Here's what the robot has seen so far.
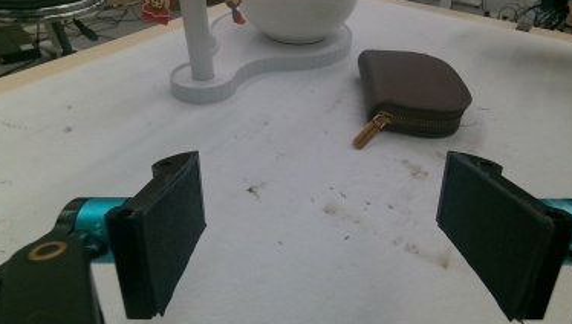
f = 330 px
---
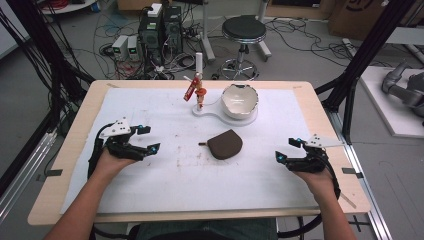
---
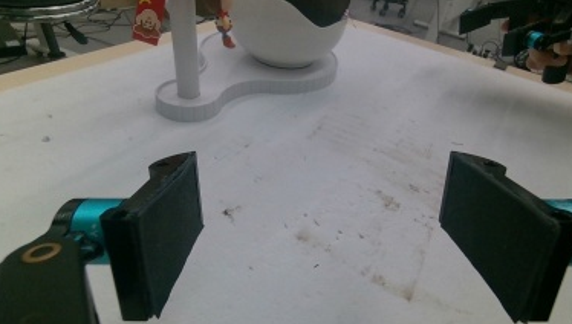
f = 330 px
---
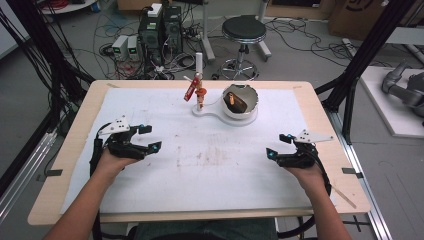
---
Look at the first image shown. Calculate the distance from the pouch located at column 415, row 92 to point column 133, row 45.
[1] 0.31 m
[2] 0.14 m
1
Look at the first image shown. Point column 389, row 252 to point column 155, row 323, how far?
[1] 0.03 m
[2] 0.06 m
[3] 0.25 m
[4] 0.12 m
4
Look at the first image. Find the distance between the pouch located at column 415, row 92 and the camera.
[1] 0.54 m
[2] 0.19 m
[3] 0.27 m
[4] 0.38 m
3
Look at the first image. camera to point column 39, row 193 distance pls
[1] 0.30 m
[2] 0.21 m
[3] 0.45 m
2
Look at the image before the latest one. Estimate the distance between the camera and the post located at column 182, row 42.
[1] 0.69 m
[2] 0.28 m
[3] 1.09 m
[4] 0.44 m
2
